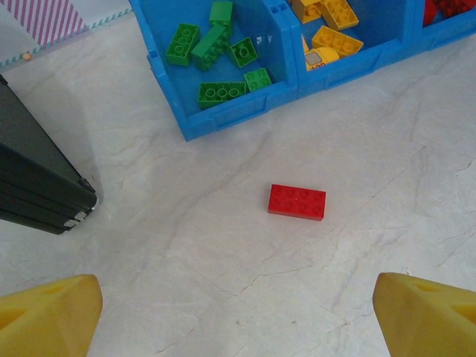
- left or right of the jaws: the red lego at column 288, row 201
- Hmm, right.
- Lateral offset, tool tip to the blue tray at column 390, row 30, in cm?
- Maybe 19.8 cm right.
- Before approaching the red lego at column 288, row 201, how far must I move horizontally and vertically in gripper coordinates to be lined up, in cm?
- Move 6.3 cm right and 10.0 cm down.
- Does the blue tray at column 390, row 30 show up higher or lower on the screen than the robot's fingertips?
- In the 2D image, the blue tray at column 390, row 30 appears higher than the robot's fingertips.
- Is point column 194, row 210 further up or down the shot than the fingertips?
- In the shot, point column 194, row 210 appears further up.
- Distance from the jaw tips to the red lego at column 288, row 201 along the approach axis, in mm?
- The red lego at column 288, row 201 is 228 mm ahead.
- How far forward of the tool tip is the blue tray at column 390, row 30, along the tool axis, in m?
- It's 0.342 m.
